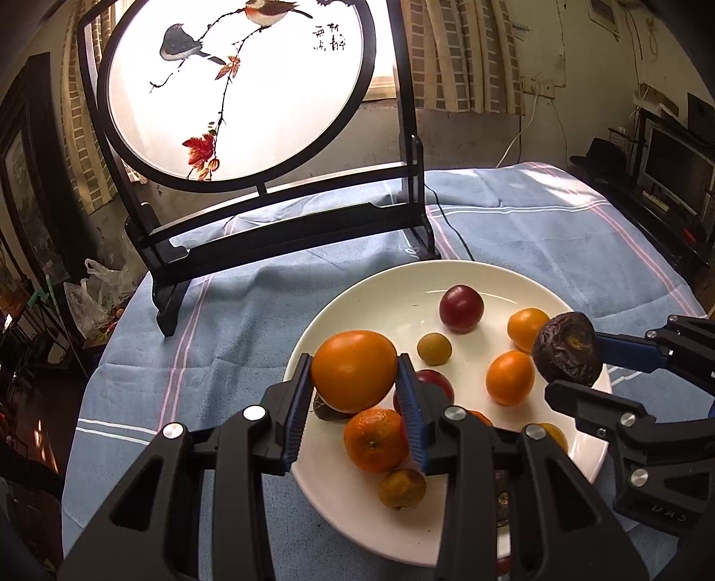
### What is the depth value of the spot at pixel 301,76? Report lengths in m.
0.203 m.

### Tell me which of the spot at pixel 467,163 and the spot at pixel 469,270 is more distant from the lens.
The spot at pixel 467,163.

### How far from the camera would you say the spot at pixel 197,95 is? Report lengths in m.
0.185 m.

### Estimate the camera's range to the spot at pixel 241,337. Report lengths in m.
0.256 m.

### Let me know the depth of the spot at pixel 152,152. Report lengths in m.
0.203 m.

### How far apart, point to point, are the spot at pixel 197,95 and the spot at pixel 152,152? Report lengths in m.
0.077 m.

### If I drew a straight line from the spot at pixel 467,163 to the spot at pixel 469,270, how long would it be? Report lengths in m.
0.891 m.

